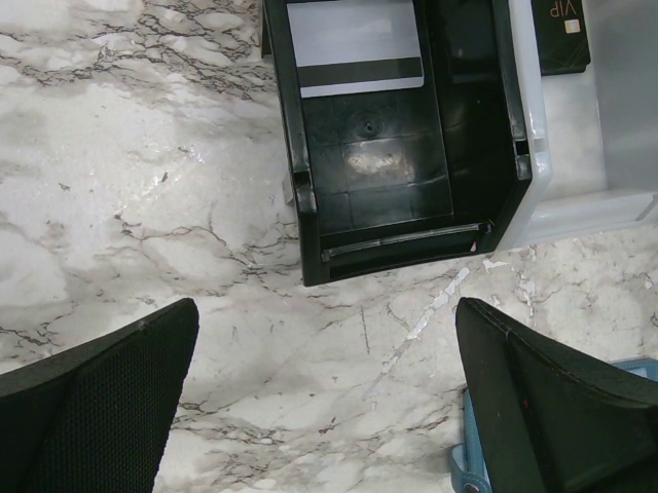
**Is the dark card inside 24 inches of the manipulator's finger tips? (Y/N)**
Y.

